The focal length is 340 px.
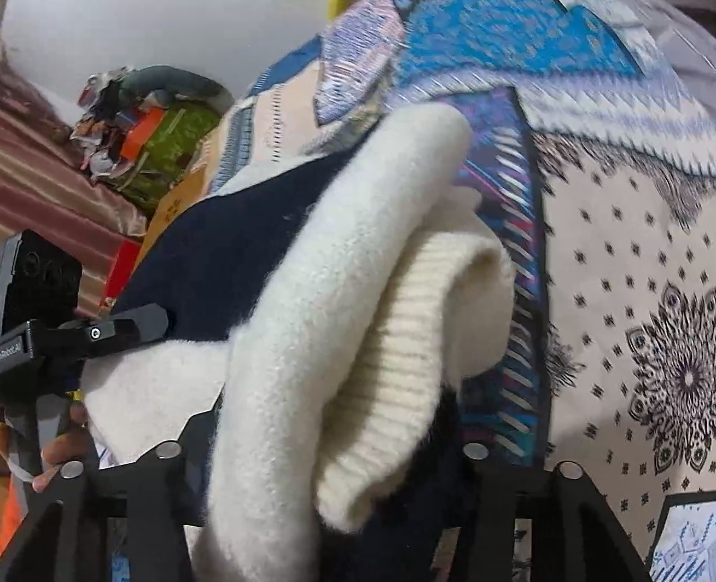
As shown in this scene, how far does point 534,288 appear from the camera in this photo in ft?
0.495

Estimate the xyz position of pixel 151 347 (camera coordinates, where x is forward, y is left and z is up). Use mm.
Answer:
(139, 99, -27)

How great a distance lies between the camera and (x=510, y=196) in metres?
0.165

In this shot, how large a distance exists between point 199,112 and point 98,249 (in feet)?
2.933

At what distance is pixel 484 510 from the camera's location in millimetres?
58

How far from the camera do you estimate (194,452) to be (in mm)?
72

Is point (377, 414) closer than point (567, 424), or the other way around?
point (377, 414)

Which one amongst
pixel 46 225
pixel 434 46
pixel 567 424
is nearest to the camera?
pixel 567 424

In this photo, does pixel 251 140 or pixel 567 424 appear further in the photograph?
pixel 251 140

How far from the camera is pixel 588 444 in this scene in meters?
0.109

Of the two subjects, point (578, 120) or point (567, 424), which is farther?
point (578, 120)

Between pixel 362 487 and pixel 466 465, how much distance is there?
3.0 centimetres

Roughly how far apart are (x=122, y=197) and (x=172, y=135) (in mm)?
574

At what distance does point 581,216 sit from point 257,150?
1.760ft

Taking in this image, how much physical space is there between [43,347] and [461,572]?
17.1 centimetres

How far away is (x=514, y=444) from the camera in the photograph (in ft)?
0.383

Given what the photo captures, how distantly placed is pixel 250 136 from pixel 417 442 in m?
0.626

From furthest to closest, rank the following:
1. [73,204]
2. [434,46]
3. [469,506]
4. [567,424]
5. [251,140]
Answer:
1. [73,204]
2. [251,140]
3. [434,46]
4. [567,424]
5. [469,506]

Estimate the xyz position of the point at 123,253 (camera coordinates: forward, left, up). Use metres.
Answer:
(0.986, 0.825, 0.144)

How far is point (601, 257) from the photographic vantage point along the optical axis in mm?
147

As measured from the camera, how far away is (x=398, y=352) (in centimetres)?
7.3

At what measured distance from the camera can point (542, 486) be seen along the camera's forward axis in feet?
0.220

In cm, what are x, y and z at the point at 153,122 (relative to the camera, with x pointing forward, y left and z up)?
(121.7, 92.3, 80.8)
